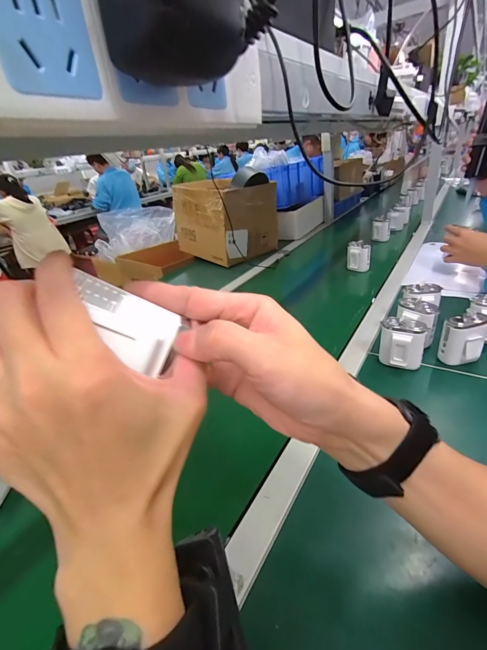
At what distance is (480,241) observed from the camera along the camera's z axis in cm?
76.4

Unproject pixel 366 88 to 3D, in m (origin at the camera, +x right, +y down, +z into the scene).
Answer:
(0.186, -0.359, 0.475)

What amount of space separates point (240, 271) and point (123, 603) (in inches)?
42.22

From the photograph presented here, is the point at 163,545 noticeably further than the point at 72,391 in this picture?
Yes

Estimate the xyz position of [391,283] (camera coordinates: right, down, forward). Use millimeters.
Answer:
(533, -149, 1128)

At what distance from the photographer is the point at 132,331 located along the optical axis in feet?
0.560

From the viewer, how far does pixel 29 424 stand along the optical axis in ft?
0.439

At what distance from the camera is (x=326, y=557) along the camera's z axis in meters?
0.326

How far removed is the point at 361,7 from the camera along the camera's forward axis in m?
1.577

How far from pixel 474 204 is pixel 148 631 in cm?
193.3

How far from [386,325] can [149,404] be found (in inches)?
19.07

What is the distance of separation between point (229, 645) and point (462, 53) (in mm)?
2973

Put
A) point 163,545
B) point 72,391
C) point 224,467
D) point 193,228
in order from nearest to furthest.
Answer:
1. point 72,391
2. point 163,545
3. point 224,467
4. point 193,228

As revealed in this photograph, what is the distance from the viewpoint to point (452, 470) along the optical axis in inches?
8.22

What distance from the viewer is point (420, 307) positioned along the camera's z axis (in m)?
0.575

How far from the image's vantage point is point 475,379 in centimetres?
51.5

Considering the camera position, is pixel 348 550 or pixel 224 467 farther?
pixel 224 467

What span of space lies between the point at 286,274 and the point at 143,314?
116.5 centimetres

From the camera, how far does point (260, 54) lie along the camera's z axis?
25.6cm

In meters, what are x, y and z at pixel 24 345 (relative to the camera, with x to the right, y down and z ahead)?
(-0.095, 0.009, 0.136)

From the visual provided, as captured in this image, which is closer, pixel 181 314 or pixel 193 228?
pixel 181 314

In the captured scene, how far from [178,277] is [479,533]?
113.0 centimetres

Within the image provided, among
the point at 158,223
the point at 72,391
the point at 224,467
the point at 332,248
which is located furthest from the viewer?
the point at 158,223
